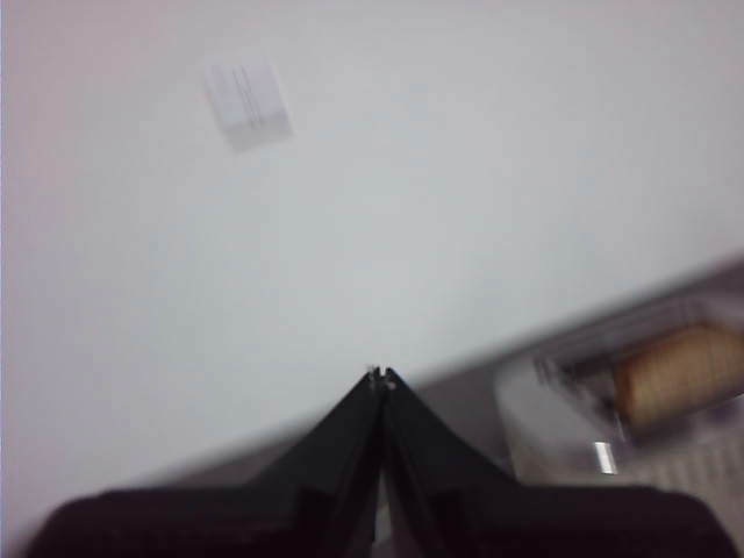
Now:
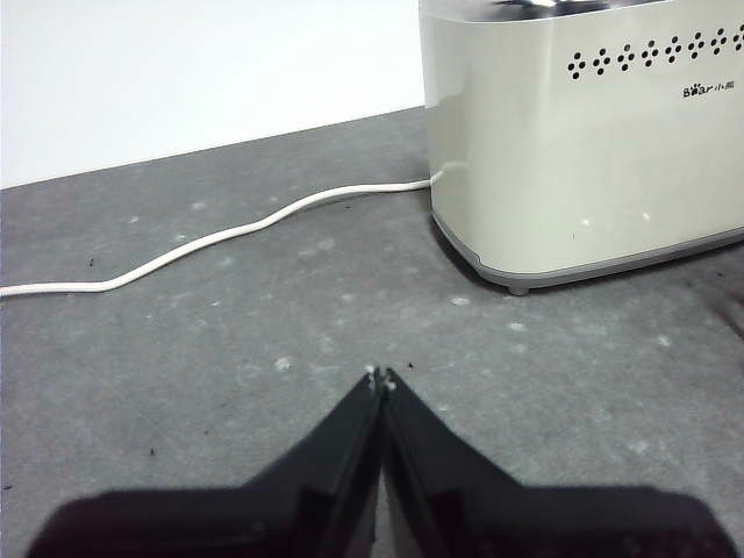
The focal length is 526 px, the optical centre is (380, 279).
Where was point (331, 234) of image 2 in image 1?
out of view
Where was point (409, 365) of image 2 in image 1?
out of view
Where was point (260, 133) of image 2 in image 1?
hidden
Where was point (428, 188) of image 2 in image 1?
hidden
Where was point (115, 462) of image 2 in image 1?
out of view
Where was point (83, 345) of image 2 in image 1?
out of view
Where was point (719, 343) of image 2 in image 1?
out of view
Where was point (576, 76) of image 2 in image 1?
hidden
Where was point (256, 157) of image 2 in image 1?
hidden
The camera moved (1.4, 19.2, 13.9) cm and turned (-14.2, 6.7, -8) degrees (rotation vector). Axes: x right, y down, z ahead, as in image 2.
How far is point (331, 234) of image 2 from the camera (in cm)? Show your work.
Match in image 1: out of view, so can't triangulate
Estimated depth ~ 46.3 cm
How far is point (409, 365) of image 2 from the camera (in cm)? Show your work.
Match in image 1: out of view, so can't triangulate
Estimated depth ~ 31.1 cm
